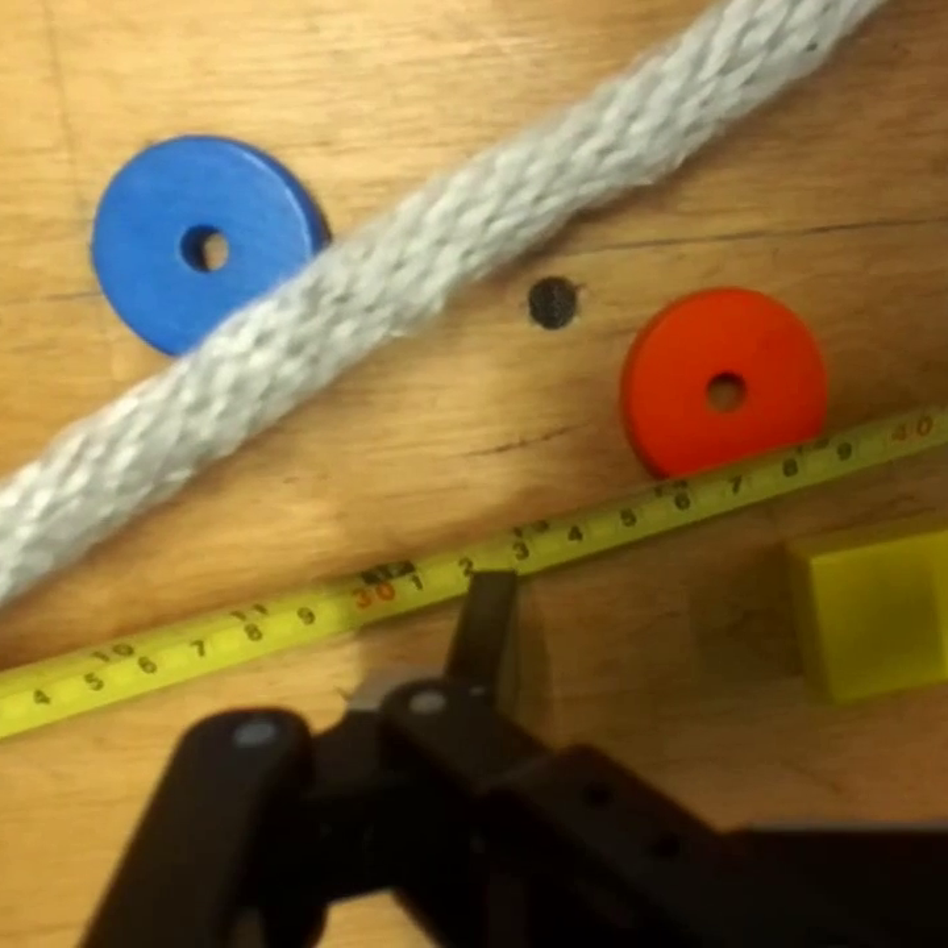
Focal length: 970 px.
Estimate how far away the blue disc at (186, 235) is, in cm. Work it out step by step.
True size ≈ 3.7 cm
Endpoints: (104, 295), (282, 166)
Apparent size = √((282 − 104)² + (295 − 166)²) = 220 px
Distance = focal length × true size ÷ apparent size = 970 × 3.7 ÷ 220 = 16.3 cm
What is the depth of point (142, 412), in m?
0.154
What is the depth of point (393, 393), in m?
0.176
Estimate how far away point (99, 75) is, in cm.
16.4
